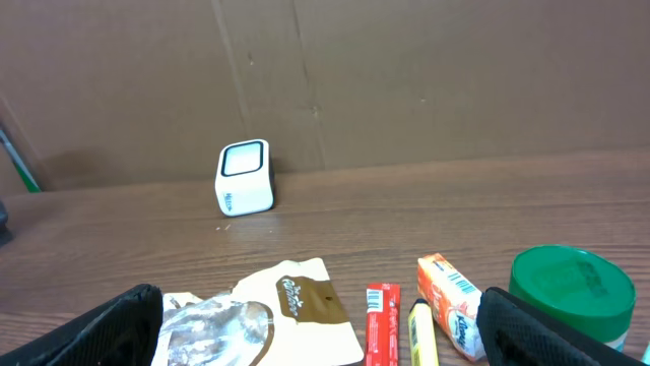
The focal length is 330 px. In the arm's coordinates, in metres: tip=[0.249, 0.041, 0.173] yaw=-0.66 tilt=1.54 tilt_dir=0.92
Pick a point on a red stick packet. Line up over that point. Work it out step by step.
Red stick packet: at (382, 293)
Spot straight below the gripper: below the image
Error right in the image ≈ 0.029 m
Error up in the image ≈ 0.178 m
Image right, in the arm's axes = (cos(yaw), sin(yaw)) = (cos(-0.66), sin(-0.66)) = (0.790, -0.613)
Image up, in the arm's axes = (-sin(yaw), cos(yaw)) = (0.613, 0.790)
Move = error right * image right + error up * image up = 0.029 * (0.790, -0.613) + 0.178 * (0.613, 0.790) = (0.132, 0.123) m
Target = tip + move = (0.249, 0.041) + (0.132, 0.123) = (0.381, 0.164) m
Distance to move = sqrt(0.132^2 + 0.123^2) = 0.180 m
Already lined up (within 0.02 m)? 0.180 >= 0.02, so no
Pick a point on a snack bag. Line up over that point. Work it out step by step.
Snack bag: at (448, 290)
Spot straight below the gripper: below the image
Error right in the image ≈ 0.079 m
Error up in the image ≈ 0.132 m
Image right, in the arm's axes = (cos(yaw), sin(yaw)) = (cos(-0.66), sin(-0.66)) = (0.790, -0.613)
Image up, in the arm's axes = (-sin(yaw), cos(yaw)) = (0.613, 0.790)
Move = error right * image right + error up * image up = 0.079 * (0.790, -0.613) + 0.132 * (0.613, 0.790) = (0.143, 0.056) m
Target = tip + move = (0.249, 0.041) + (0.143, 0.056) = (0.392, 0.097) m
Distance to move = sqrt(0.143^2 + 0.056^2) = 0.154 m
Already lined up (within 0.02 m)? 0.154 >= 0.02, so no
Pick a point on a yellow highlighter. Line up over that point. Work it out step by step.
Yellow highlighter: at (420, 319)
Spot straight below the gripper: below the image
Error right in the image ≈ 0.055 m
Error up in the image ≈ 0.129 m
Image right, in the arm's axes = (cos(yaw), sin(yaw)) = (cos(-0.66), sin(-0.66)) = (0.790, -0.613)
Image up, in the arm's axes = (-sin(yaw), cos(yaw)) = (0.613, 0.790)
Move = error right * image right + error up * image up = 0.055 * (0.790, -0.613) + 0.129 * (0.613, 0.790) = (0.123, 0.068) m
Target = tip + move = (0.249, 0.041) + (0.123, 0.068) = (0.372, 0.109) m
Distance to move = sqrt(0.123^2 + 0.068^2) = 0.141 m
Already lined up (within 0.02 m)? 0.141 >= 0.02, so no
